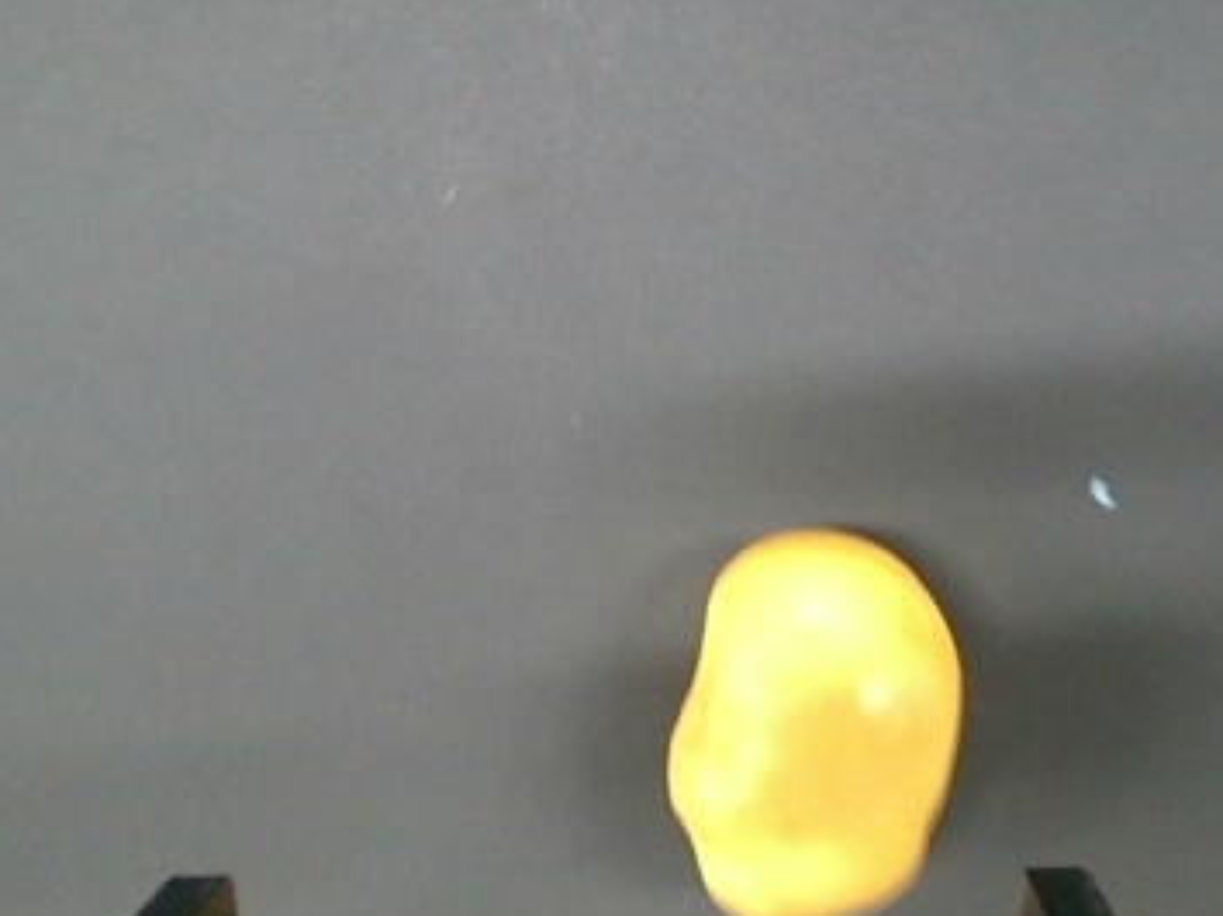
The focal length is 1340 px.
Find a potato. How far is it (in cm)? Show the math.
Position in the image: (813, 731)
Edges: (687, 699), (956, 774)
Span in pixels = √((956 − 687)² + (774 − 699)²) = 279 px
True span ≈ 6.4 cm
Distance from the camera = focal length × true span / span in pixels = 1340 × 6.4 / 279 = 30.7 cm
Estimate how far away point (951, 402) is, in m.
0.326
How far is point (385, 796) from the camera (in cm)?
35.3
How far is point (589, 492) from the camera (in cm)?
33.5
